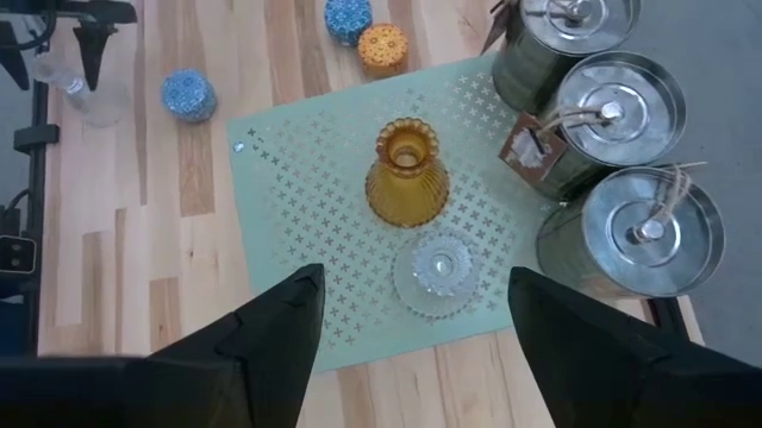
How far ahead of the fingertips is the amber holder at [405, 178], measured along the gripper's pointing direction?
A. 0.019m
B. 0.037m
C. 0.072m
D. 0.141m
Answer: D
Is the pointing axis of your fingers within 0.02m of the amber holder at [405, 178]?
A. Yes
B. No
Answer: A
